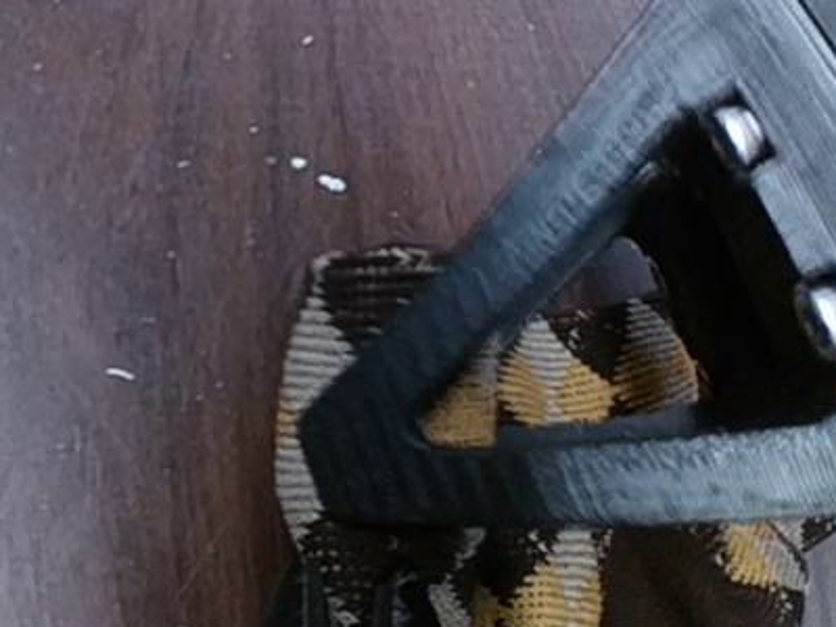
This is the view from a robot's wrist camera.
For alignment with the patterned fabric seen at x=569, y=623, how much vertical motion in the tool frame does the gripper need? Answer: Down 0.6 inches.
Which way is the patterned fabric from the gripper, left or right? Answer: Right.
